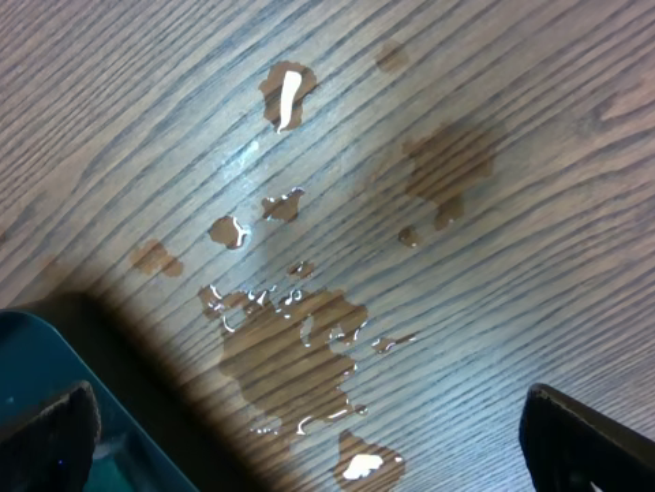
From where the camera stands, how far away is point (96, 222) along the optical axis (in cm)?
21.6

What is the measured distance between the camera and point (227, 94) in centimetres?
20.0

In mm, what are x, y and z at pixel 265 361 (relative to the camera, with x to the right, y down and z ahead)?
(-32, 60, 229)

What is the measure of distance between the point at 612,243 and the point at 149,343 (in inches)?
9.13

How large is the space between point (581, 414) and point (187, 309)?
186 mm

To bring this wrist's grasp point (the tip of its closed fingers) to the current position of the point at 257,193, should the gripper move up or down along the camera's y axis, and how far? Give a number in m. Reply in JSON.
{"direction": "up", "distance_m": 0.059}

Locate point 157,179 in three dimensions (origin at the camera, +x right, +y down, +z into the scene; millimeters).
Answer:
(-82, -32, 210)

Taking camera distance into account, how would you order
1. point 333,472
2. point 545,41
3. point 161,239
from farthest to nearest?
point 333,472 → point 161,239 → point 545,41

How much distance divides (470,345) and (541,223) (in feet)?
0.220

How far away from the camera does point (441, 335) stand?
0.222 meters

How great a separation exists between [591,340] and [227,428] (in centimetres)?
19.1

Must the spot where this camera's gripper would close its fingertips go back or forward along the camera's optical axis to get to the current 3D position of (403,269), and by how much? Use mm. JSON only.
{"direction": "forward", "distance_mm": 120}

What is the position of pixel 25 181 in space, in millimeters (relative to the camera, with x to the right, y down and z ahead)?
(-151, -32, 213)

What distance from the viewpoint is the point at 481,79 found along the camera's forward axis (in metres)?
0.194

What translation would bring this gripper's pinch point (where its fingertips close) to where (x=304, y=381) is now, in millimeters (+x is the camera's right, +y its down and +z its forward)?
(-7, 36, 136)

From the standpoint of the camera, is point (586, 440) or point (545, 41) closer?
point (586, 440)

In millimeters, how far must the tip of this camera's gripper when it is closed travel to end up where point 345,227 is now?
125

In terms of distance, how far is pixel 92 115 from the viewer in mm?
204

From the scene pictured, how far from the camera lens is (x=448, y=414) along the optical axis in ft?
0.760

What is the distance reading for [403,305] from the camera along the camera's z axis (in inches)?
8.62

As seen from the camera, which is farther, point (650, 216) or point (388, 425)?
point (388, 425)

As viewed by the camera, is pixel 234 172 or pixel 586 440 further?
pixel 234 172

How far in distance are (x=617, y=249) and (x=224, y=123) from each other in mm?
191

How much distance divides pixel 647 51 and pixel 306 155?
150mm

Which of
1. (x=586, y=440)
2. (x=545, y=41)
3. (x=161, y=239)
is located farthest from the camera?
(x=161, y=239)

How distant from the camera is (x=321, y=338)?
0.225 m

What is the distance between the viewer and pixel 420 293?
217 mm
